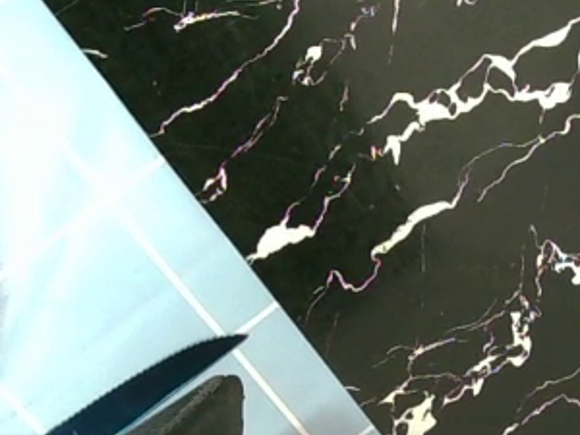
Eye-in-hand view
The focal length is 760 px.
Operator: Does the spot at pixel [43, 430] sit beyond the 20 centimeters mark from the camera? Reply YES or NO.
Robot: YES
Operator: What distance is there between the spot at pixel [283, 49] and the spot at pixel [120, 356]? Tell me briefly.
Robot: Just about 15.2 centimeters.
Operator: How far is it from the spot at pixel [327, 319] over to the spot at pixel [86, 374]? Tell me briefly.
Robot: About 11.0 centimeters apart.
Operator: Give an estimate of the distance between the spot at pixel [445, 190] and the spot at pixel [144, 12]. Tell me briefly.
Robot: Approximately 15.9 centimeters.
